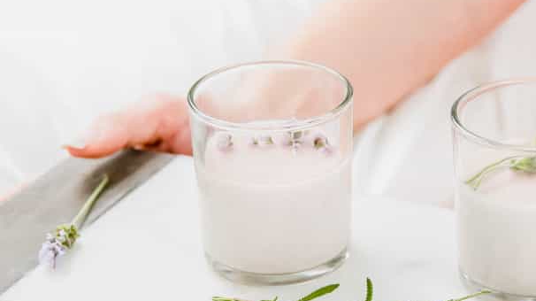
How much distance separates the camera from the clear glass tumbler at (x=534, y=189)? Use a full sentence.
The depth of the clear glass tumbler at (x=534, y=189) is 30.4 in.
